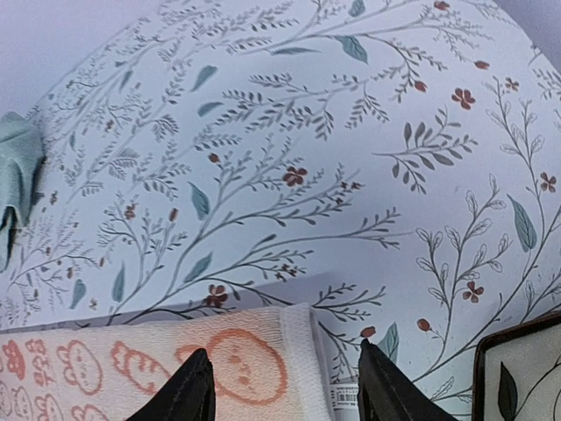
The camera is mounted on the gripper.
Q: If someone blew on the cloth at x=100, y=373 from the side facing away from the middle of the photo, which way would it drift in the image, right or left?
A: right
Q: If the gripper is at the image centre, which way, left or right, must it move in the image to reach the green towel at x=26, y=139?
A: left
